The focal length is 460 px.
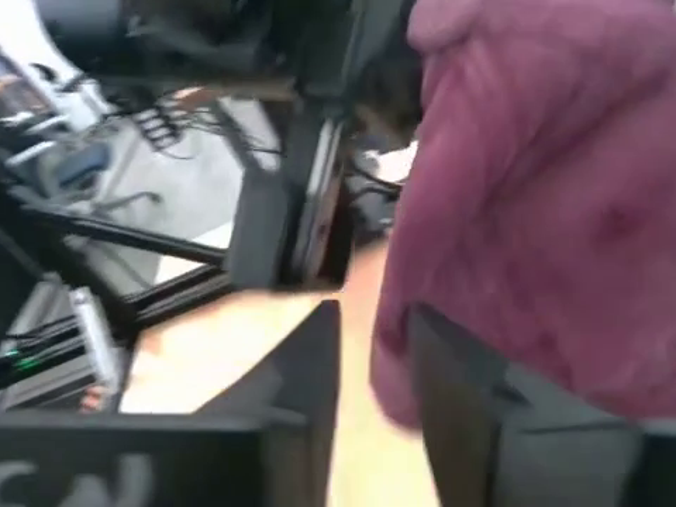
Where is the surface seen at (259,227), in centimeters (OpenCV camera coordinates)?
(-2.2, -0.7, 12.8)

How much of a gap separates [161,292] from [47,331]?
24.1 centimetres

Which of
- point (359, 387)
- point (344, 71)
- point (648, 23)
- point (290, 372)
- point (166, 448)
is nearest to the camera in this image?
point (166, 448)

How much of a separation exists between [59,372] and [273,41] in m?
0.752

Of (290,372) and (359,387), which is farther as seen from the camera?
(359,387)

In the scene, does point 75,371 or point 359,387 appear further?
point 75,371

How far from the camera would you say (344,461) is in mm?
411

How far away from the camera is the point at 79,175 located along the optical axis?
3185 millimetres

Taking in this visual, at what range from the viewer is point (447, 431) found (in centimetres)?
8.1

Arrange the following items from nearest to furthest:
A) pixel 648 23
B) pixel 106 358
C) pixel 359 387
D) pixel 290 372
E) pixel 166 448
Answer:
1. pixel 166 448
2. pixel 290 372
3. pixel 648 23
4. pixel 359 387
5. pixel 106 358

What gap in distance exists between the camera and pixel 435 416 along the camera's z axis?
0.285 ft

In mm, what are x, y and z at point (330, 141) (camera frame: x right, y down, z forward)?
(-2, -33, 135)

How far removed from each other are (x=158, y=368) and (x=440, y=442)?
1.967ft

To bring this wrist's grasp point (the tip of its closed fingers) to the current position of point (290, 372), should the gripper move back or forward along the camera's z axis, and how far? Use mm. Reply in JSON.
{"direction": "back", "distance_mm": 40}

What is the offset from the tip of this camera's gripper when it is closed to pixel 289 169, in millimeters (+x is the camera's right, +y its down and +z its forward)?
(-23, -42, 20)

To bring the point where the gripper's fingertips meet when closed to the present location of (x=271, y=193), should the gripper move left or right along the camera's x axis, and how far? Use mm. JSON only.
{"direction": "left", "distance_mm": 27}

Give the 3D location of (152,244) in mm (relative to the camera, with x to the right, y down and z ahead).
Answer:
(-247, -12, 604)

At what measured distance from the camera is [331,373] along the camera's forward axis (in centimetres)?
7.3

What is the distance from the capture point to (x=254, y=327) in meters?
0.593

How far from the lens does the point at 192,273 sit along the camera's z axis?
2.313 feet

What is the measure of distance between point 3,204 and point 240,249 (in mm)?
554

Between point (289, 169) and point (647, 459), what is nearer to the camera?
point (647, 459)

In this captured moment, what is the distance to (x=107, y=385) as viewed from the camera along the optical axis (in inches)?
24.04

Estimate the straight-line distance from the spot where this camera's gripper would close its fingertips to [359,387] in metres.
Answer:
0.371

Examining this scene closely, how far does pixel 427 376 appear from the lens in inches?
3.58

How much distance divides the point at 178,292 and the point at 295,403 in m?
0.689
